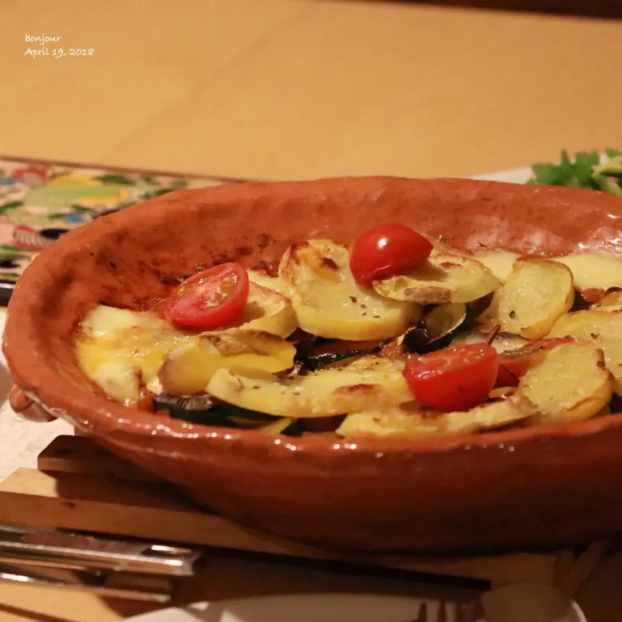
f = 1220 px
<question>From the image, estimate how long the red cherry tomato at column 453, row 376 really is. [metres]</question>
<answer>~0.028 metres</answer>
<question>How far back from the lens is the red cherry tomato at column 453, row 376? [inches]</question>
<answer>~14.5 inches</answer>
